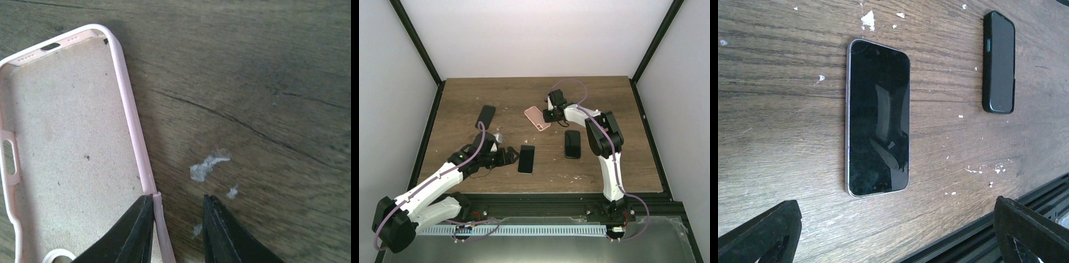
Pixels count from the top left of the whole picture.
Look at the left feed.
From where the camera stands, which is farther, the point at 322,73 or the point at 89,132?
the point at 89,132

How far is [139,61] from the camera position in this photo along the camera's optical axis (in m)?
0.113

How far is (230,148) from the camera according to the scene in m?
0.099

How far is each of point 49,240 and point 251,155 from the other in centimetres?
11.4

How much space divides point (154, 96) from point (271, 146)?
6.1cm

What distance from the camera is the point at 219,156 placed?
0.326ft

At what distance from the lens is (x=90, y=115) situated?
0.377ft

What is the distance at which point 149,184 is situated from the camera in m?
0.102

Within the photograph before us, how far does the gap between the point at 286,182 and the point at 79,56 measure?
12.3 cm

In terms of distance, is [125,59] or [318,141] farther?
[125,59]

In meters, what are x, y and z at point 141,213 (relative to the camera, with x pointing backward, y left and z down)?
(-0.074, 0.012, 0.029)

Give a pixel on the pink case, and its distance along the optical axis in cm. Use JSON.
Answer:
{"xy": [71, 136], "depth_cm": 11.6}

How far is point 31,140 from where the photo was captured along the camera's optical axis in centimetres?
12.2

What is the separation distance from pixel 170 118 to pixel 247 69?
44 millimetres

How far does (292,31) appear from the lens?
0.097 m

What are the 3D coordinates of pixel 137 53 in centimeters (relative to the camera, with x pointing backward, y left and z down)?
(-11.4, 2.0, -4.2)

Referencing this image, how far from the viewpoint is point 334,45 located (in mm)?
93
